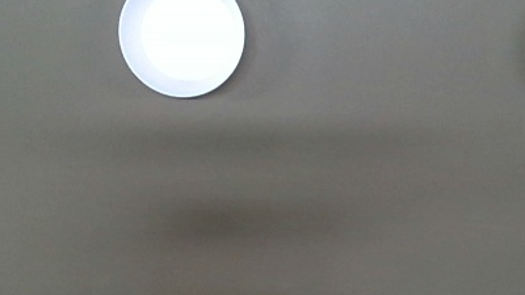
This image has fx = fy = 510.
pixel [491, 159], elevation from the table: 0.0 centimetres
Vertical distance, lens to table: 53.5 centimetres
